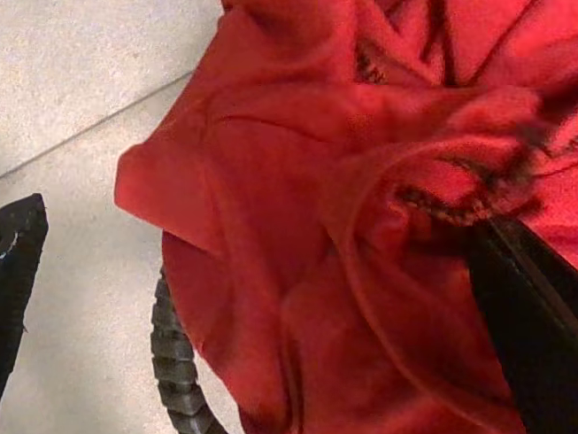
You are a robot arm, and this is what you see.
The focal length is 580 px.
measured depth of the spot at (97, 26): 59.8 centimeters
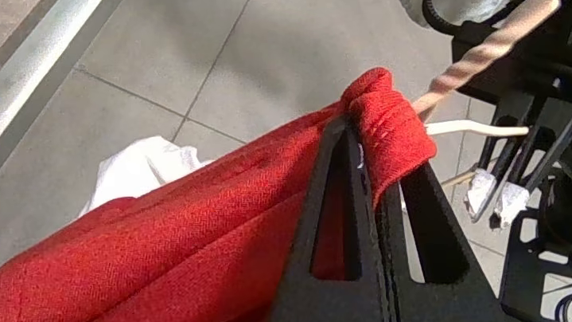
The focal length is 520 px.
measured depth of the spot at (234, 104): 126.7 centimeters
